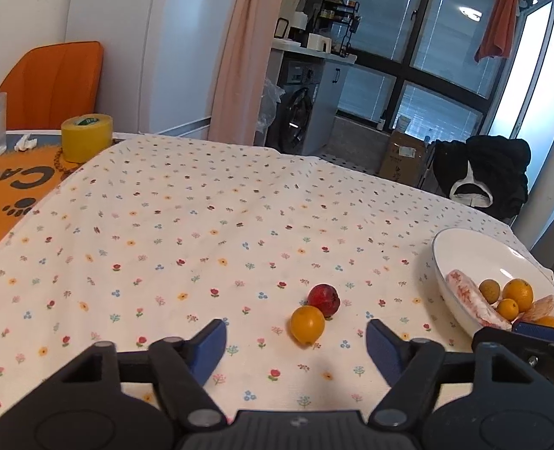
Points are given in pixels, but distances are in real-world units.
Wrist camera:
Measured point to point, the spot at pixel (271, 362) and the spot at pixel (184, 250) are 12.8 cm apart.
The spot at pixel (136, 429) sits 5.0 cm from the camera.
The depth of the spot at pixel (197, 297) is 22.6 cm.
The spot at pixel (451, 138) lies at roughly 242.2 cm from the camera.
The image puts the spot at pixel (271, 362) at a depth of 19.1 cm.
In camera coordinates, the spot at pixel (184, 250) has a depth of 26.8 cm.
